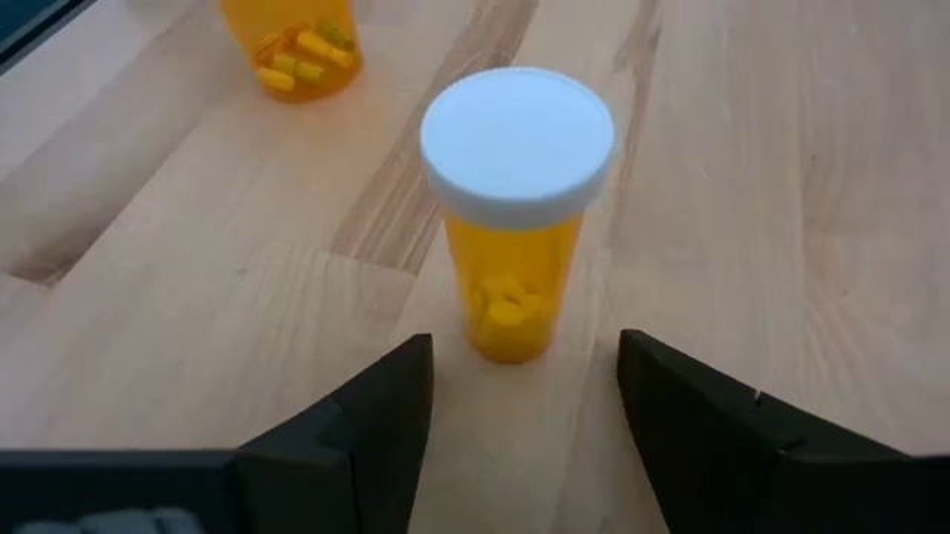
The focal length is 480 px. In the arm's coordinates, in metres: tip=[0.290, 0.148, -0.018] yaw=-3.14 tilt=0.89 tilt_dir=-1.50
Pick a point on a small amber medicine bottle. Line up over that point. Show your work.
Small amber medicine bottle: pixel (517, 208)
Spot straight below the gripper: (523, 351)
Error right in the image: about 0.000 m
Error up in the image: about -0.002 m
Image right, in the arm's axes = (cos(yaw), sin(yaw)) = (cos(-3.14), sin(-3.14)) = (-1.000, -0.002)
Image up, in the arm's axes = (-sin(yaw), cos(yaw)) = (0.002, -1.000)
Move = error right * image right + error up * image up = 0.000 * (-1.000, -0.002) + (-0.002) * (0.002, -1.000) = (0.000, 0.002) m
New position = tip + move = (0.290, 0.148) + (0.000, 0.002) = (0.290, 0.150) m
Length of the move = sqrt(0.000^2 + 0.002^2) = 0.002 m
Lined up before moving (within 0.02 m)? 0.002 < 0.02, so yes
